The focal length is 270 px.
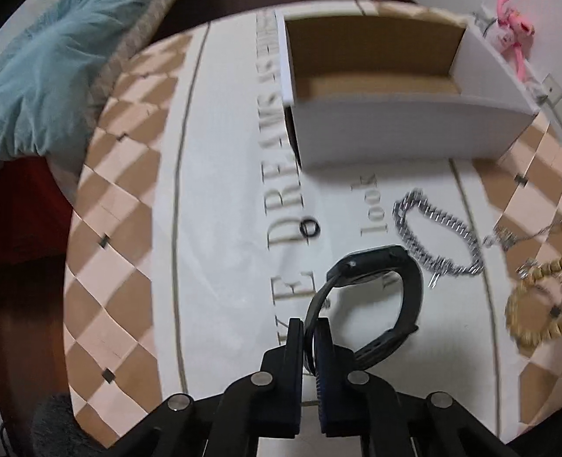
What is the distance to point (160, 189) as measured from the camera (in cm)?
21.6

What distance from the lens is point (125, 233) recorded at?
0.21 meters

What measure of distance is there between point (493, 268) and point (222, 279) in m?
0.20

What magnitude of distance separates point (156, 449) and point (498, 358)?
207 mm

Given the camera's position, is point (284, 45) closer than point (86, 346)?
Yes

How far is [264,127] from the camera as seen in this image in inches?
8.62

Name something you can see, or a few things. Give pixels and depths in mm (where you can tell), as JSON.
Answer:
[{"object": "black smartwatch", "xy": [374, 294], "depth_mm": 160}, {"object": "open white cardboard box", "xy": [395, 133], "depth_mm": 156}, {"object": "thick silver chain bracelet", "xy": [435, 238]}, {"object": "blue blanket", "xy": [32, 72]}]

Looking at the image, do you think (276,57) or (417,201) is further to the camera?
(276,57)

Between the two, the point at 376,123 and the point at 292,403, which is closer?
the point at 292,403

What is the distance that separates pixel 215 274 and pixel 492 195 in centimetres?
22.6

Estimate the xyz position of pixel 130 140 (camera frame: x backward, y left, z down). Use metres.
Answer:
(-0.248, 0.165, -0.098)

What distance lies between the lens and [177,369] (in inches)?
6.43

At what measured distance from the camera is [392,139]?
0.16m

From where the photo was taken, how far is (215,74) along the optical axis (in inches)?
10.28

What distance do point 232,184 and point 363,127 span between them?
105mm

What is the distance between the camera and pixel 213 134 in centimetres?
22.6

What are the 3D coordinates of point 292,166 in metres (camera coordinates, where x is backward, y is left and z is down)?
(-0.200, -0.008, -0.047)

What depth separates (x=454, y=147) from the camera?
167mm
